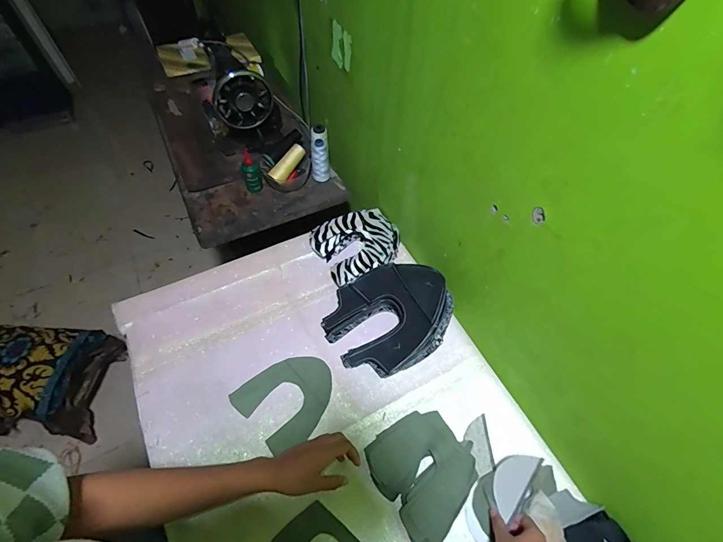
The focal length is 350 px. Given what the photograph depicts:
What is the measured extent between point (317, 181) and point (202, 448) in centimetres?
66.2

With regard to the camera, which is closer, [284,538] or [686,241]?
[686,241]

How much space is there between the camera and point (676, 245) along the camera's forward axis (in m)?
0.333

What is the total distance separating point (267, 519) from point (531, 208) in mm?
596

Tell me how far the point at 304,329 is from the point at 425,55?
530 mm

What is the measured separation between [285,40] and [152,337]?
3.538 ft

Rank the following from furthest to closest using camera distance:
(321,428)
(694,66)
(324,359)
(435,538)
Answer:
(324,359), (321,428), (435,538), (694,66)

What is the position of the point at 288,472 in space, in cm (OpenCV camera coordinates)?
(-9.7, 26.8, 47.2)

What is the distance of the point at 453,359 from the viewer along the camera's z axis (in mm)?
700

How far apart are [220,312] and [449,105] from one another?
578mm

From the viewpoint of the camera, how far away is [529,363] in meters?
0.593

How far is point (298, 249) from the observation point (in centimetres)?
81.6

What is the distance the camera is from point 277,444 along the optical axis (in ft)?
1.975

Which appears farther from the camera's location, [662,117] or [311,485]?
[311,485]

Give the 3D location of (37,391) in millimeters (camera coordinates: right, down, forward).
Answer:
(-937, 348, 1024)

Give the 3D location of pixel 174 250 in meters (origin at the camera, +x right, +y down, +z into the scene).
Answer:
(-0.928, -0.100, 1.763)

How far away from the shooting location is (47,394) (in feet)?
3.395

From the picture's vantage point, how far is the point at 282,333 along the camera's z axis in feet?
2.345

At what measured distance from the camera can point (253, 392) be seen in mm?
650

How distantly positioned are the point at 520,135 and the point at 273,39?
115.3 cm

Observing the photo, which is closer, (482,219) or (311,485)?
(311,485)

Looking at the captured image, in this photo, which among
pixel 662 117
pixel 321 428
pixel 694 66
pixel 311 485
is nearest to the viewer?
pixel 694 66

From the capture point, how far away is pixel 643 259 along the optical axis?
0.368 meters
